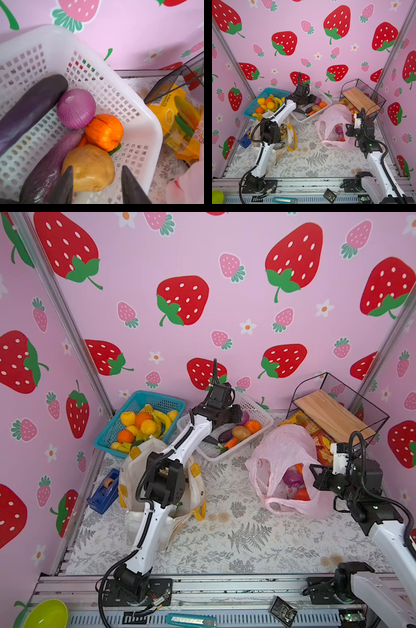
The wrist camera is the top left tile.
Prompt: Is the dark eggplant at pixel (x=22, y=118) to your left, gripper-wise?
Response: Yes

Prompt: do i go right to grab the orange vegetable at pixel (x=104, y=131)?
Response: Yes

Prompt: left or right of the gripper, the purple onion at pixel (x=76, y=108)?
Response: Left

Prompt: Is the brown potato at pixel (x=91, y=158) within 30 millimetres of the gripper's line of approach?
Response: No

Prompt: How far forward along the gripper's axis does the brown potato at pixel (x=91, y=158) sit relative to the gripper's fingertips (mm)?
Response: 51 millimetres

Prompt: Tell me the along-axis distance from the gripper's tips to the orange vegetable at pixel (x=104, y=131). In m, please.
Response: 0.090 metres

